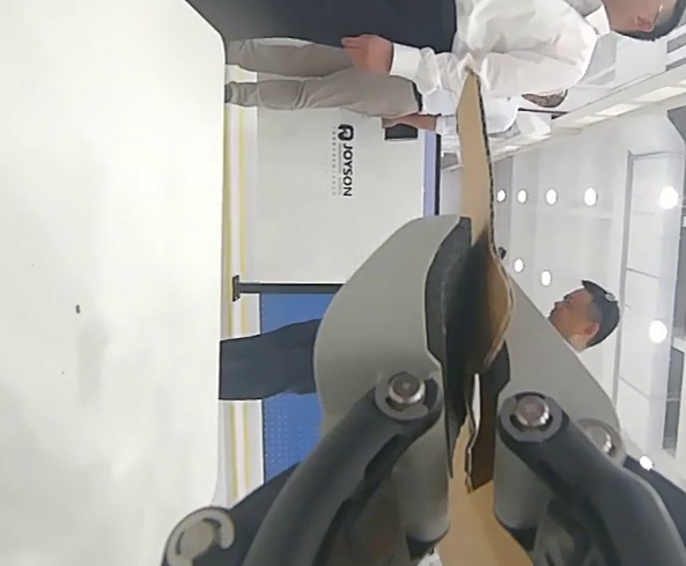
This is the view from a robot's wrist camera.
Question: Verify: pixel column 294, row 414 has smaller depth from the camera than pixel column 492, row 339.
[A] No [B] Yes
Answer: A

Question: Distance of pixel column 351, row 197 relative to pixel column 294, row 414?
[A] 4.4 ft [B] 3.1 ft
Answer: A

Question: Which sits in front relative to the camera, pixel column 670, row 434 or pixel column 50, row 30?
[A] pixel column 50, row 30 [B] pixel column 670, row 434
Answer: A

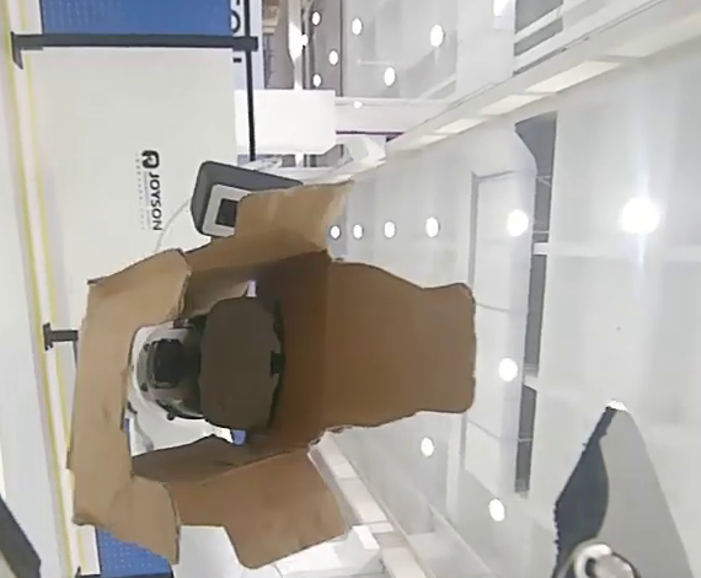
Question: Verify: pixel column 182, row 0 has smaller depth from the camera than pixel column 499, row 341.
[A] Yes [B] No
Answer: A

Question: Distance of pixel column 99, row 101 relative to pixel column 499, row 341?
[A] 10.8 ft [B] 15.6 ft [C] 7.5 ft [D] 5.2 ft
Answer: B

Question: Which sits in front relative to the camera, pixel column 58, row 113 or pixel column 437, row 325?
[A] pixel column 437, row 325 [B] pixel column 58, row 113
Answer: A

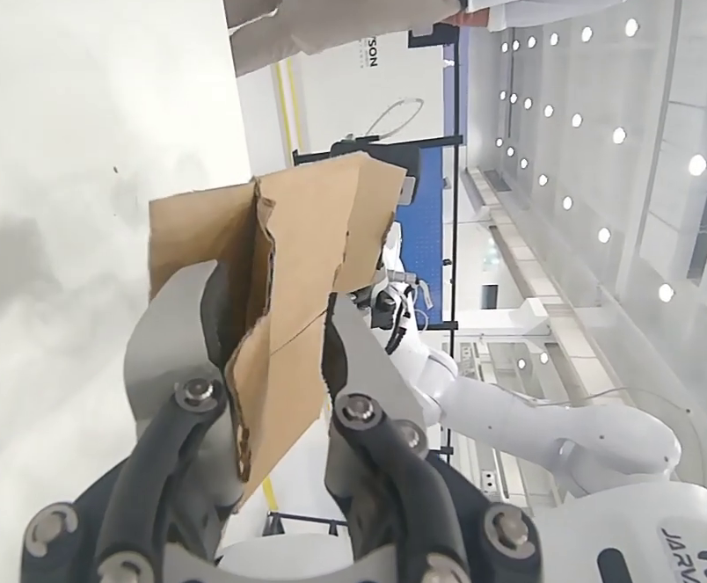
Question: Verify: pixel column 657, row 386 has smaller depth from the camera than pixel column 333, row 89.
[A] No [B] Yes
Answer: A

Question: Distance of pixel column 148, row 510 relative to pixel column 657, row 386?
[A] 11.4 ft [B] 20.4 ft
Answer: B

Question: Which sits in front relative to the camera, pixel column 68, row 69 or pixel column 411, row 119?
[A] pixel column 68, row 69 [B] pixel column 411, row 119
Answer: A

